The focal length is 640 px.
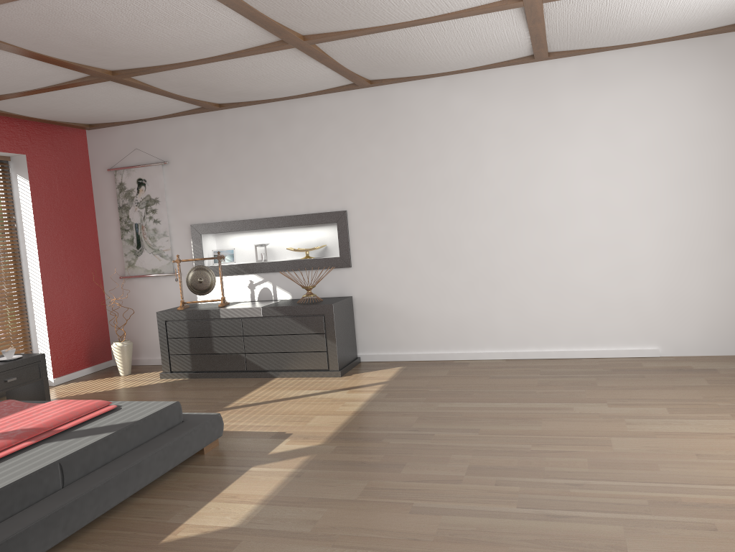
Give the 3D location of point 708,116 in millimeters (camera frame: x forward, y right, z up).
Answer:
(4769, 2551, 1196)

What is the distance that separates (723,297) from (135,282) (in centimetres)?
529

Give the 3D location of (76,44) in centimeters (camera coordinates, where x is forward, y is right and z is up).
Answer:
(349, -160, 127)

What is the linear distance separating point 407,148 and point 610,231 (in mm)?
1798

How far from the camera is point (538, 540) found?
2360 millimetres

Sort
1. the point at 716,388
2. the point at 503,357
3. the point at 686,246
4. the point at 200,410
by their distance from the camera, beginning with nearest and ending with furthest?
the point at 716,388 < the point at 200,410 < the point at 686,246 < the point at 503,357

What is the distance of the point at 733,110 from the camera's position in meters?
4.72

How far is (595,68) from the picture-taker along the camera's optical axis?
16.3 ft

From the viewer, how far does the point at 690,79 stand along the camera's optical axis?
15.7 ft

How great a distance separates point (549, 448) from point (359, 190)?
305cm

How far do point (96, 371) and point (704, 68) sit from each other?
19.7 ft

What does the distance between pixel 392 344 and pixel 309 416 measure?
64.4 inches

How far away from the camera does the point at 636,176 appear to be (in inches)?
195

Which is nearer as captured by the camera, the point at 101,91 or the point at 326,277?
the point at 101,91

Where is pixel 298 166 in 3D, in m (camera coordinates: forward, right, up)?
(5.78, -0.63, 0.99)

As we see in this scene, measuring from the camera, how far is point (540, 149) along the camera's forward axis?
5145 mm

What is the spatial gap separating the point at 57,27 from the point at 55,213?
10.3 ft

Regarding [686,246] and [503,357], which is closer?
[686,246]

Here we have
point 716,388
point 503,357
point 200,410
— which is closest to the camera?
point 716,388

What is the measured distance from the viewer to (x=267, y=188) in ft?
19.3

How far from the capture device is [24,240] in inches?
227

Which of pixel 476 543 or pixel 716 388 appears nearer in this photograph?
pixel 476 543

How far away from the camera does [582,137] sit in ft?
16.5
